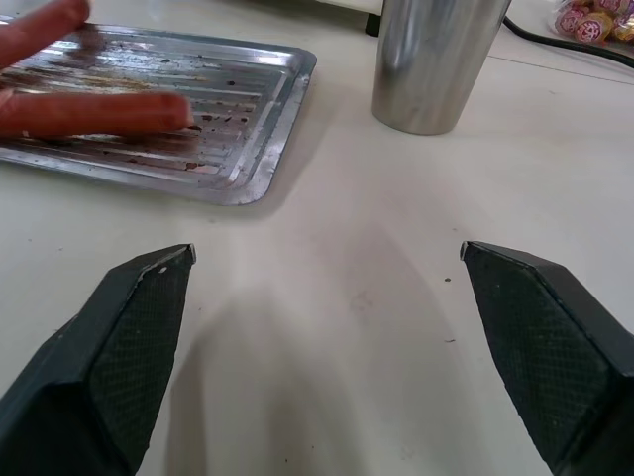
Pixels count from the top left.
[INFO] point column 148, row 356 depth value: 7.2 centimetres.
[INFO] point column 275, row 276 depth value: 13.2 centimetres.
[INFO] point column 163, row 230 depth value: 14.5 centimetres.
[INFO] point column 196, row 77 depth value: 22.7 centimetres.
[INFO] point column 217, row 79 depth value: 22.6 centimetres.
